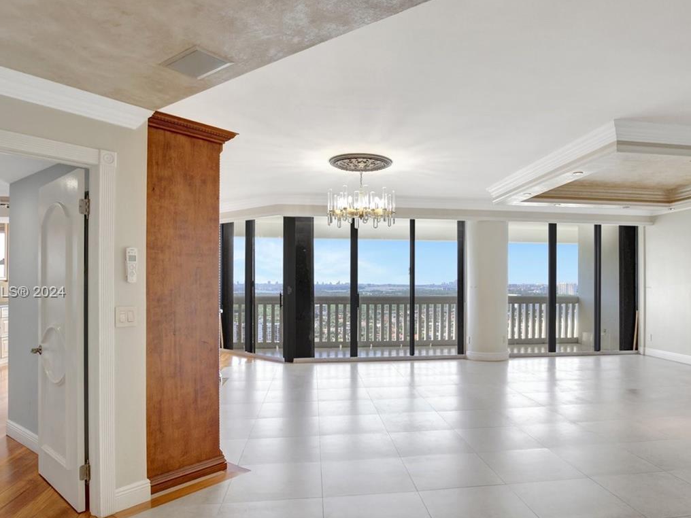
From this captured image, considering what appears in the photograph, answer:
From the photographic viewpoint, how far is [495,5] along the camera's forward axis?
2.34m

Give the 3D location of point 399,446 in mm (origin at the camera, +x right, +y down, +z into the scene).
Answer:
(451, 1528, 3731)

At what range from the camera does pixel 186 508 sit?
2.82 metres

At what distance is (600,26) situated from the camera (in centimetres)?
249

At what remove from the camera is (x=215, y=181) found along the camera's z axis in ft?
11.4

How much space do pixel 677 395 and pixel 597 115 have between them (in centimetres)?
362

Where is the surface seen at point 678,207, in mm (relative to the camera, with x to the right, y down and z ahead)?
(5167, -791, 6945)

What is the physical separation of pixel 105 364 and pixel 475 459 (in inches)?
101

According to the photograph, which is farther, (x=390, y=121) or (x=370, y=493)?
(x=390, y=121)

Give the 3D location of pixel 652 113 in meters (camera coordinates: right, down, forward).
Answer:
(2.50, -1.17, 3.71)

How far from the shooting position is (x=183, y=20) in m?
2.01

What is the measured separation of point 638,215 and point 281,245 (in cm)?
633

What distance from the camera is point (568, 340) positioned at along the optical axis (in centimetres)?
911

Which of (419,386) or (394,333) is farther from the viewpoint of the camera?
(394,333)

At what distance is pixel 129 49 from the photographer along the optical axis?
2268 mm

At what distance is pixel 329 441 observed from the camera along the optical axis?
3913 millimetres

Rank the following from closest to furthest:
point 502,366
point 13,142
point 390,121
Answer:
point 13,142
point 390,121
point 502,366

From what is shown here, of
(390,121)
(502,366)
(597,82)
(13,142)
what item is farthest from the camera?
(502,366)

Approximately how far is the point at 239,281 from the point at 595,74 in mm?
6971

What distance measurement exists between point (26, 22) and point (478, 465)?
138 inches

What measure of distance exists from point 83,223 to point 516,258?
7.52m

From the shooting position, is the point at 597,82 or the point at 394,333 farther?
the point at 394,333

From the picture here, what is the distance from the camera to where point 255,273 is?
8666mm
